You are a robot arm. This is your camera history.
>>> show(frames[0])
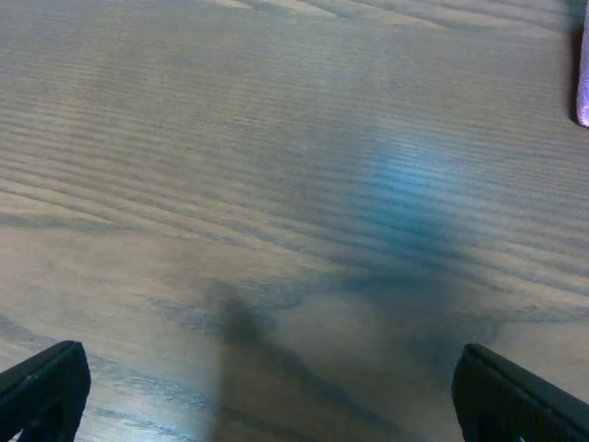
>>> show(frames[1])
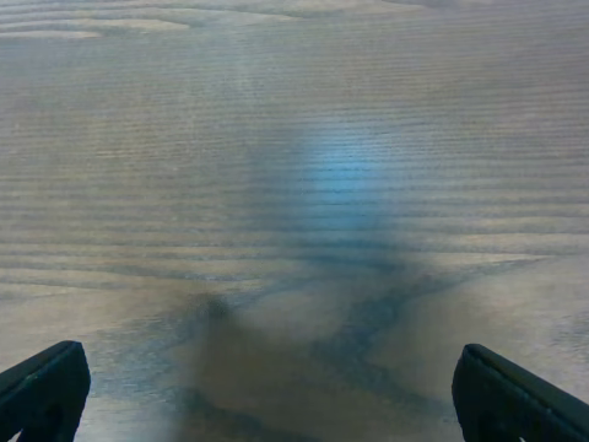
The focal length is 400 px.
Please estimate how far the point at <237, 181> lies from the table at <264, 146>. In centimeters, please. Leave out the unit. 2.6
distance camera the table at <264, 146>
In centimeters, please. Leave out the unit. 21.6
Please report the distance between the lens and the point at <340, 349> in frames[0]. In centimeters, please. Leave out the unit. 18.0
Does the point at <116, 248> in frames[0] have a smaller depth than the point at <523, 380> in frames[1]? no
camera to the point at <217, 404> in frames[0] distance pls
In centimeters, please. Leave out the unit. 16.8
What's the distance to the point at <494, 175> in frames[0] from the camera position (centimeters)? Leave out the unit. 22.1
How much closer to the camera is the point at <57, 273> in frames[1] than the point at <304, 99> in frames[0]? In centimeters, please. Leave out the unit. 6.1
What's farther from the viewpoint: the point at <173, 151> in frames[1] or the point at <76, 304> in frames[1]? point at <173, 151> in frames[1]
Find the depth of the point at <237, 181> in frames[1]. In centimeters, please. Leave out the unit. 20.6
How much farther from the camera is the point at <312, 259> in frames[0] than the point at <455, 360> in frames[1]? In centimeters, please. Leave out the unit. 3.0
